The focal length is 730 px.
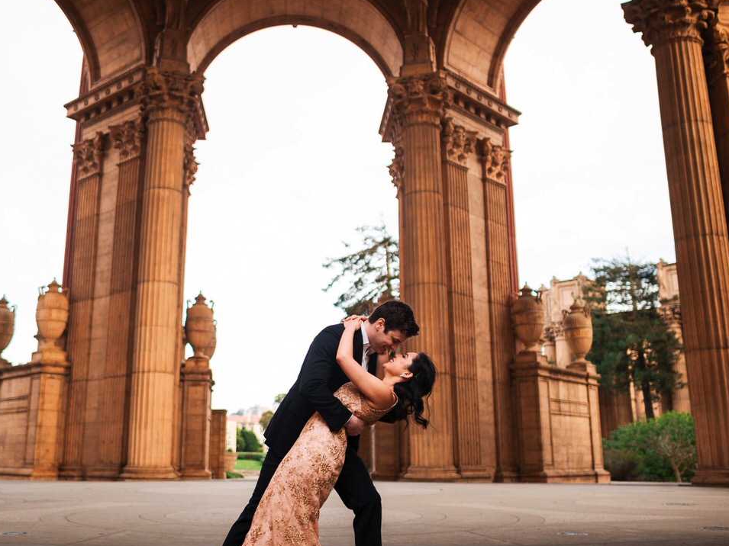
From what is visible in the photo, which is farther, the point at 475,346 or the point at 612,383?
the point at 612,383

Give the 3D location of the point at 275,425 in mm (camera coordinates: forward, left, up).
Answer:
(3643, 449, -758)

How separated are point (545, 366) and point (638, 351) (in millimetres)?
27818

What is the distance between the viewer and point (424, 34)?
73.3ft

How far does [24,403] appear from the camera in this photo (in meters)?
20.9

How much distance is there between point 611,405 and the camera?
168ft

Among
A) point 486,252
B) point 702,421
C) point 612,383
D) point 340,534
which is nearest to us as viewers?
point 340,534

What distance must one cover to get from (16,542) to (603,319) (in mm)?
46949

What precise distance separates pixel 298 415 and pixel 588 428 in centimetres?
2202

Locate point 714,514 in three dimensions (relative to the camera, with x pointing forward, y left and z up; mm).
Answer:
(8593, -3850, -2668)

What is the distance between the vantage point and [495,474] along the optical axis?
21470 mm

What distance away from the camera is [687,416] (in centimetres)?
3542

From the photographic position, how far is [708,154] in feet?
51.2

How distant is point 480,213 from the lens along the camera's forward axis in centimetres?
2375

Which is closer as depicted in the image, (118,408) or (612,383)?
(118,408)

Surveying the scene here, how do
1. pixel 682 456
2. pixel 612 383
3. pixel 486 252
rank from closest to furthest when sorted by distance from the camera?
pixel 486 252, pixel 682 456, pixel 612 383

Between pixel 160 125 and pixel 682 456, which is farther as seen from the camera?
pixel 682 456

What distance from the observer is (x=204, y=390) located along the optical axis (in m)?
22.7

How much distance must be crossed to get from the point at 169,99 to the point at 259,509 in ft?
62.7

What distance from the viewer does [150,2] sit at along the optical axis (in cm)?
2211

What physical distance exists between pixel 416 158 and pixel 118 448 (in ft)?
38.2

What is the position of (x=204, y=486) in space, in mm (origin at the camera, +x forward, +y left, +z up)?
(16034, 3552, -4712)

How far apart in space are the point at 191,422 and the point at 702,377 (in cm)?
1429
